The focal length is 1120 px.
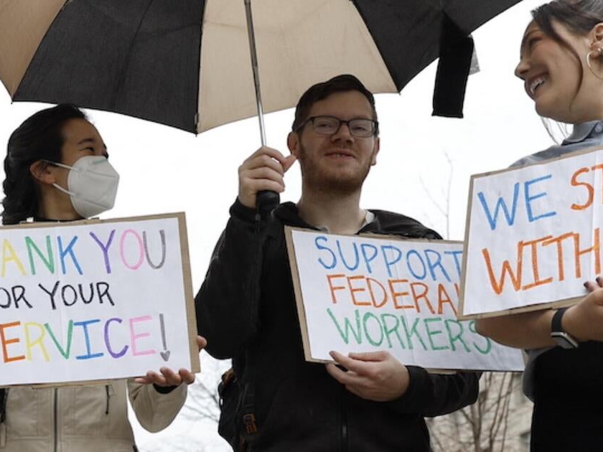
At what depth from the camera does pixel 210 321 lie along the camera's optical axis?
12.4 ft

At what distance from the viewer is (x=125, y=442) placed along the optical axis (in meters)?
3.98

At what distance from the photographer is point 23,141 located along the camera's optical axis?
171 inches

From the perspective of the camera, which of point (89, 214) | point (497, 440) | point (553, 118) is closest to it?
point (553, 118)

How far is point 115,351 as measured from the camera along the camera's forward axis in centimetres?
365

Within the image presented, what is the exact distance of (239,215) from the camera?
3.69 m

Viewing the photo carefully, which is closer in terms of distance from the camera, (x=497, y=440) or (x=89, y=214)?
(x=89, y=214)

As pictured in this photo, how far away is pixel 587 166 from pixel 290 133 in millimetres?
1436

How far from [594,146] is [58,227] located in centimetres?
177

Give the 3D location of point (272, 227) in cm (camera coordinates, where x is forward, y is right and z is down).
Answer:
(398, -10, 1)

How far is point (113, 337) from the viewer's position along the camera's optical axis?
12.0 feet

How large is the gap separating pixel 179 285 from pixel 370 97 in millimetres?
1057

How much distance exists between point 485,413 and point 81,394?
40.9ft

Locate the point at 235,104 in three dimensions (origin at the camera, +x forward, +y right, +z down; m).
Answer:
(4.55, -0.27, -0.49)

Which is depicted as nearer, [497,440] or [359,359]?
[359,359]

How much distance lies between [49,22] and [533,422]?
84.9 inches

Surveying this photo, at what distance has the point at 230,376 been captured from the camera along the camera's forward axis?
12.9ft

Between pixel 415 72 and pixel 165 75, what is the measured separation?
3.37 feet

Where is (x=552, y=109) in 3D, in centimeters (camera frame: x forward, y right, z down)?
(349, 79, -37)

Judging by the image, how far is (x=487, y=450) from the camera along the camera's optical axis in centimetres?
1529

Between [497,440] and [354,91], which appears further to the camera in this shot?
[497,440]

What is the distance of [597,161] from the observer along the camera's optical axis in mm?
3154

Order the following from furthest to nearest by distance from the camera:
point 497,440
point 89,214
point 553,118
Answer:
1. point 497,440
2. point 89,214
3. point 553,118
